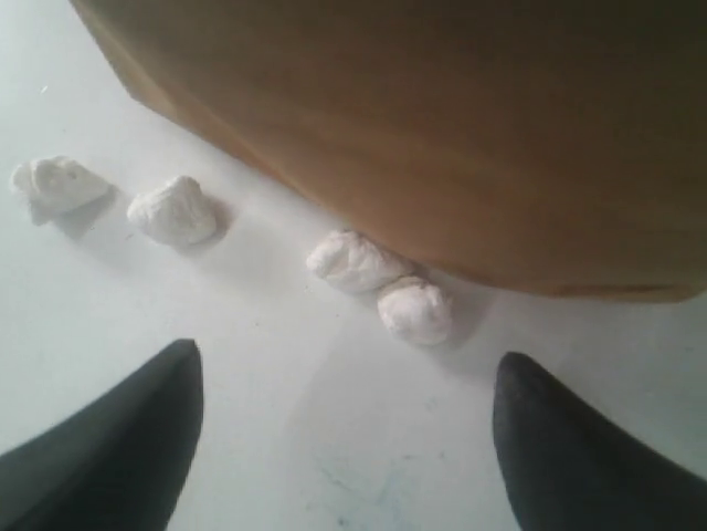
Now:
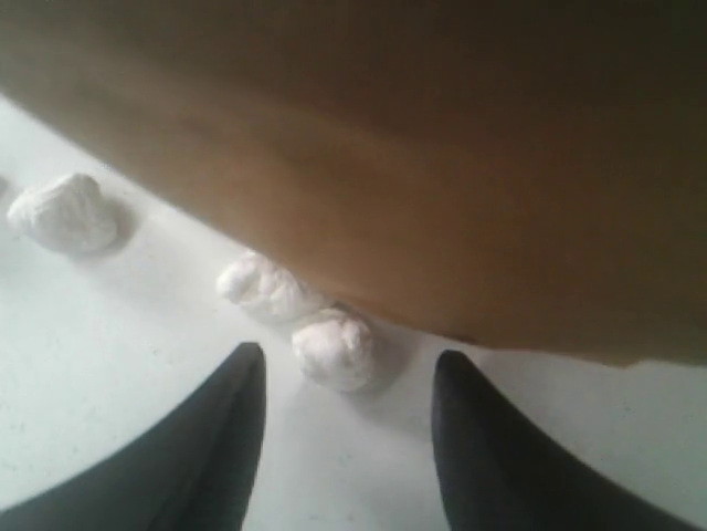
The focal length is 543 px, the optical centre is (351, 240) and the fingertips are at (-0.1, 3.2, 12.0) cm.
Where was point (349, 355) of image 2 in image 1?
[434, 311]
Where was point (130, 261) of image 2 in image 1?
[229, 249]
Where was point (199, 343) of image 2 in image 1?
[294, 314]
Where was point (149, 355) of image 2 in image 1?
[251, 327]
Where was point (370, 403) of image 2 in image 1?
[452, 353]
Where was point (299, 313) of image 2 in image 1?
[383, 282]
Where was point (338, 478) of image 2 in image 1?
[427, 421]
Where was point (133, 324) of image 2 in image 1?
[235, 302]
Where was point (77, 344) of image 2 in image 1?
[190, 321]
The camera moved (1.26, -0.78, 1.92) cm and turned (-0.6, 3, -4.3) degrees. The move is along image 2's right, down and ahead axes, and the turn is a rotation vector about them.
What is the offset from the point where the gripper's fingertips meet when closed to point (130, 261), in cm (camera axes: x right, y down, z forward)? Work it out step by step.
In image 1: (229, 249)
Lens distortion: small
Corrected for the turn = (229, 249) rotated by (0.6, -3, 4.3) degrees = (199, 233)
Shift in x = 199 - 130 = 69 px
Pixels from centre = 199 - 351 = -152 px
Depth = (focal length * move right - pixels from centre * move ahead) / shift = (543 * 1.26 - (-152) * 1.92) / 69 = (684.18 - (-291.84)) / 69 = 976.02 / 69 = 14.1 cm
Right of the camera = (x - centre x) * depth / focal length = (130 - 351) * 14.1 / 543 = -5.7 cm
Down from the camera = (y - centre y) * depth / focal length = (261 - 240) * 14.1 / 543 = 0.5 cm
From the fingertips = (right, down, depth) - fingertips = (-5.7, 0.5, 14.1) - (-0.1, 3.2, 12.0) = (-5.6, -2.7, 2.1) cm
If I closed now, would that point be between the fingertips? no
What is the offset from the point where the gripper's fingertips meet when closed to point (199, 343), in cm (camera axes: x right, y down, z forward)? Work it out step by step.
In image 1: (294, 314)
Lens distortion: small
Corrected for the turn = (294, 314) rotated by (0.6, -3, 4.3) degrees = (260, 303)
Shift in x = 260 - 199 = 61 px
Pixels from centre = 260 - 351 = -91 px
Depth = (focal length * move right - pixels from centre * move ahead) / shift = (543 * 1.26 - (-91) * 1.92) / 61 = (684.18 - (-174.72)) / 61 = 858.9 / 61 = 14.1 cm
Right of the camera = (x - centre x) * depth / focal length = (199 - 351) * 14.1 / 543 = -3.9 cm
Down from the camera = (y - centre y) * depth / focal length = (343 - 240) * 14.1 / 543 = 2.7 cm
From the fingertips = (right, down, depth) - fingertips = (-3.9, 2.7, 14.1) - (-0.1, 3.2, 12.0) = (-3.8, -0.5, 2.1) cm
If I closed now, would that point be between the fingertips? no
